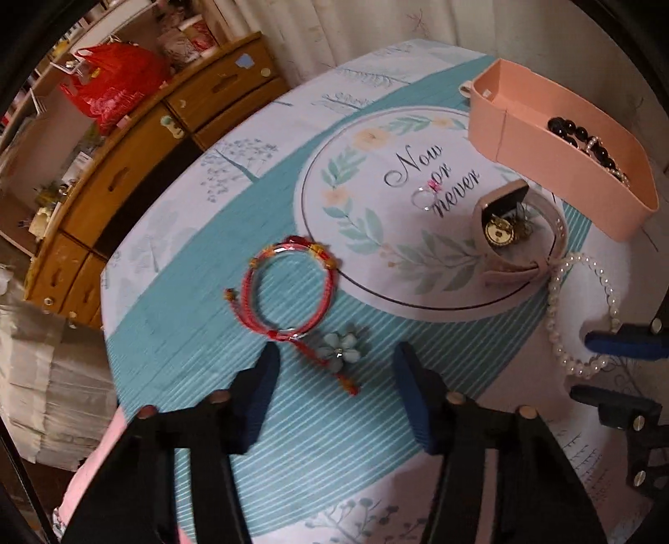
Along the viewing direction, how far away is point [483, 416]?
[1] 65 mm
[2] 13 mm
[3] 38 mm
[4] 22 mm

1

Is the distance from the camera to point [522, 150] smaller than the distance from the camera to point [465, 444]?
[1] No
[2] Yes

1

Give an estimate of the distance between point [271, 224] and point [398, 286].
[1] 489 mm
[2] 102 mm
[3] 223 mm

2

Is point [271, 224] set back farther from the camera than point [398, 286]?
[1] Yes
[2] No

1

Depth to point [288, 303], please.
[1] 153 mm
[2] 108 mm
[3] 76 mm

1

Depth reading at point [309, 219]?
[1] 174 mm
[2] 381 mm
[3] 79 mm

1

